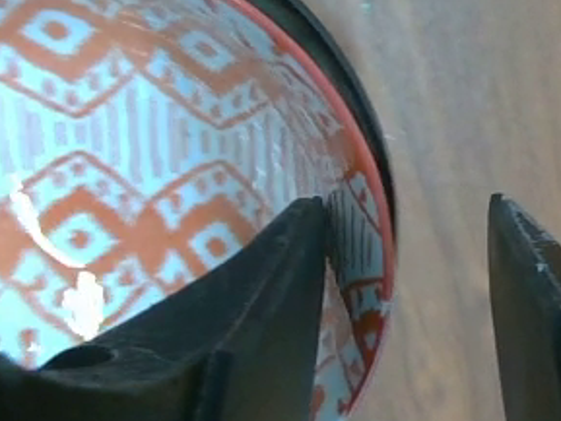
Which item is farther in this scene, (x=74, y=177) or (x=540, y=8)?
(x=540, y=8)

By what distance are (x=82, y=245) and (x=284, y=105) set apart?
57 millimetres

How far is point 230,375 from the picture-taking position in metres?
0.075

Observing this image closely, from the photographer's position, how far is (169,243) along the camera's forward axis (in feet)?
0.582

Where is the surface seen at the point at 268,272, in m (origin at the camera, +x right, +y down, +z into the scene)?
(-0.001, 0.008, 0.104)

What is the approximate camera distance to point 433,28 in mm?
194

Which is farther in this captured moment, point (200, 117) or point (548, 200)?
point (548, 200)

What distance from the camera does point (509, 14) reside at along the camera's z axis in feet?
0.642

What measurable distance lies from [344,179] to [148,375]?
3.04 inches

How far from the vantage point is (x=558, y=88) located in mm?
207

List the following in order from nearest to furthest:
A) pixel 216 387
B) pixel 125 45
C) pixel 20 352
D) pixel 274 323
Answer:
1. pixel 216 387
2. pixel 274 323
3. pixel 125 45
4. pixel 20 352

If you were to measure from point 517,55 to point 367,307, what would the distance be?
9.6 cm

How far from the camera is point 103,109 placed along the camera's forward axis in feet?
0.542

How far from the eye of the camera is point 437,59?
198 mm

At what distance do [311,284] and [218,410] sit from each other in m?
0.053

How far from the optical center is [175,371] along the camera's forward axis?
0.069 meters

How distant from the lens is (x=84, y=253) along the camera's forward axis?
0.177 meters

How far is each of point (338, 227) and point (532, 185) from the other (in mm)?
98

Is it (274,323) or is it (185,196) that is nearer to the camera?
(274,323)

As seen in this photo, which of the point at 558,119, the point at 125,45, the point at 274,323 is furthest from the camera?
the point at 558,119

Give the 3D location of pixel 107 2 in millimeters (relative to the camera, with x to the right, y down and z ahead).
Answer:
(-32, -39, 148)

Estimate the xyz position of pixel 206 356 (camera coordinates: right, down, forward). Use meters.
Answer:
(-0.007, 0.014, 0.077)
